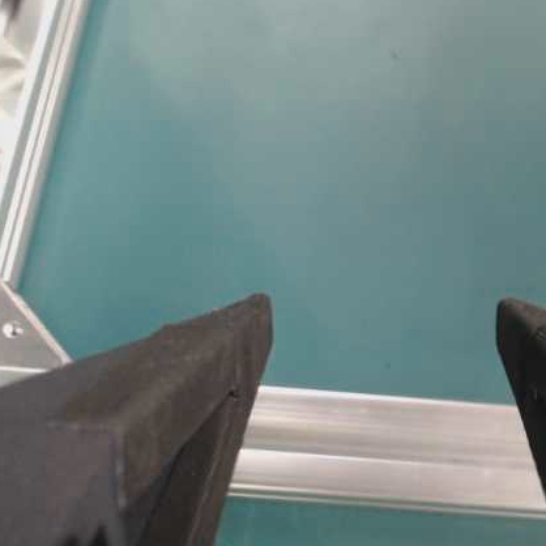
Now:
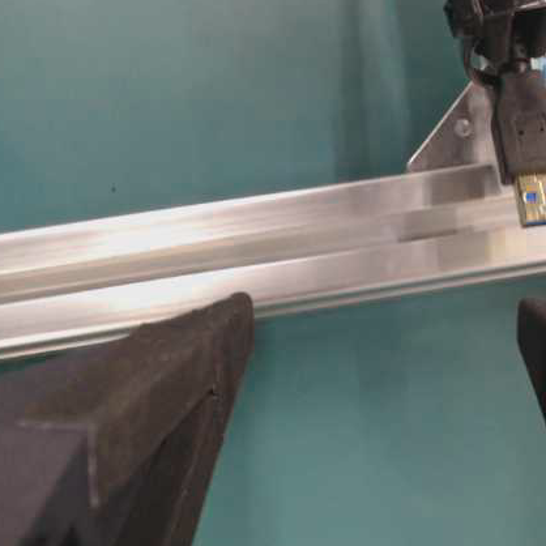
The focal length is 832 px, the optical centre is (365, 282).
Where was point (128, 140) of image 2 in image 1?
[407, 325]
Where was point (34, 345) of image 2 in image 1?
[312, 497]
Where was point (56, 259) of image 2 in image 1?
[352, 424]
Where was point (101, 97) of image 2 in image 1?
[391, 283]
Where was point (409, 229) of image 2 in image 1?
out of view
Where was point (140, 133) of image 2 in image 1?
[419, 322]
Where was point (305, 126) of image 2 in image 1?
out of view
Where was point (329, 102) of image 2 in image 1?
out of view
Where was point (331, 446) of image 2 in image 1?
out of view
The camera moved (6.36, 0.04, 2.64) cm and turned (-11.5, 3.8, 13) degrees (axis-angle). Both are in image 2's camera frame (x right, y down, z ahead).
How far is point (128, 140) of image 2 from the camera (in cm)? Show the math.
Same point in image 1: (407, 325)
Lens distortion: small
Corrected for the turn = (407, 325) rotated by (11.5, -3.8, -13) degrees = (342, 154)
Disparity in x = 342 − 128 = 214 px
Pixels from centre = 342 − 365 = -23 px
Depth = (focal length × move right − pixels from centre × move ahead) / disparity = (832 × 6.36 − (-23) × 2.64) / 214 = (5291.52 − (-60.72)) / 214 = 5352.24 / 214 = 25.0 cm
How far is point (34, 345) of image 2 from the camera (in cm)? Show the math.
Same point in image 1: (312, 497)
Lens distortion: small
Corrected for the turn = (312, 497) rotated by (11.5, -3.8, -13) degrees = (289, 340)
Disparity in x = 289 − 34 = 255 px
Pixels from centre = 289 − 365 = -76 px
Depth = (focal length × move right − pixels from centre × move ahead) / disparity = (832 × 6.36 − (-76) × 2.64) / 255 = (5291.52 − (-200.64)) / 255 = 5492.16 / 255 = 21.5 cm
